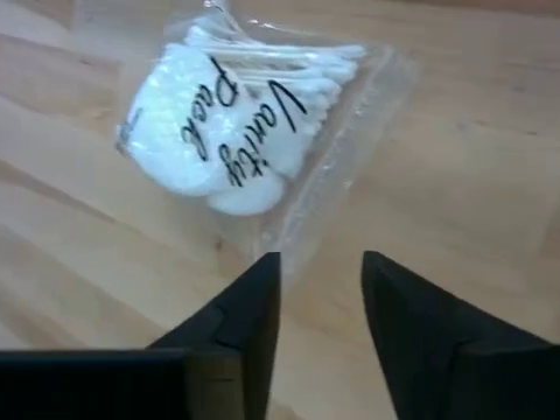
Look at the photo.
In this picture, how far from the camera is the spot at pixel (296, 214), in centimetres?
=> About 16.7 cm
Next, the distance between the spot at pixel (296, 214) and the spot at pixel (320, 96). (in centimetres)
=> About 5.0 cm
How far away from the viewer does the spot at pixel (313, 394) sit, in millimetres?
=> About 169 mm
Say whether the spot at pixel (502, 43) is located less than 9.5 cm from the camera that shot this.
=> No
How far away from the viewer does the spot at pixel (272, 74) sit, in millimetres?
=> About 159 mm
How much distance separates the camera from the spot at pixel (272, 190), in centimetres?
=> About 14.7 cm
